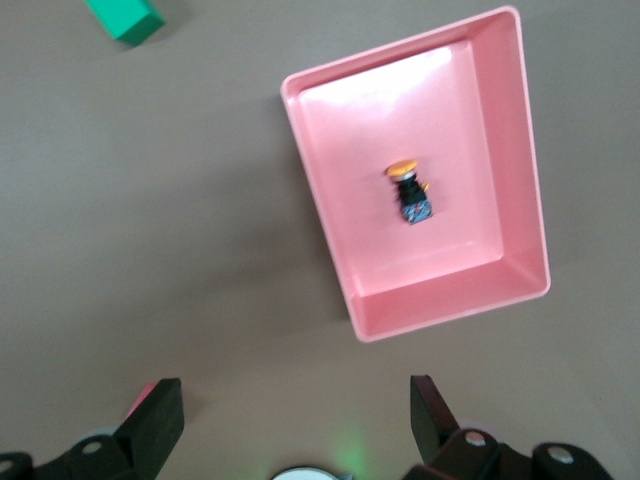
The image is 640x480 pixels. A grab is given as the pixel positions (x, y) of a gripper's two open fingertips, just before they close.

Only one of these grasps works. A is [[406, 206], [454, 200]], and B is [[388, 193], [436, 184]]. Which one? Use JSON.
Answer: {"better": "B", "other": "finger_hits_object"}

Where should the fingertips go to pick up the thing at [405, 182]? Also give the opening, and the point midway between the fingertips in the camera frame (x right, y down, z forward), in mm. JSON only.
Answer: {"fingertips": [[390, 198], [434, 179]], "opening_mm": 62, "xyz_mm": [119, -69, 514]}

